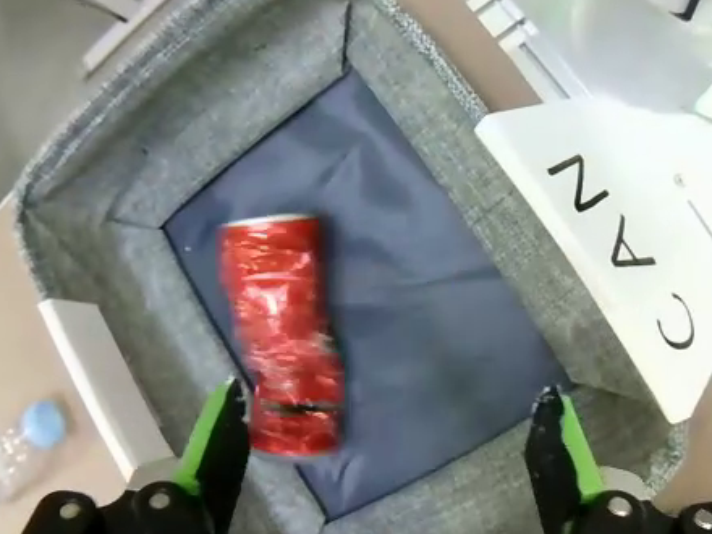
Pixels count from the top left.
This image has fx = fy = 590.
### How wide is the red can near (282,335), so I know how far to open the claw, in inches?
1.9

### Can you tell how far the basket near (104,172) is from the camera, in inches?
12.5

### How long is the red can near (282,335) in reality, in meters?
0.130

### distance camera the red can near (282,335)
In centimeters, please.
30.2

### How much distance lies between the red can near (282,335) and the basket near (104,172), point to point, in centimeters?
14.1

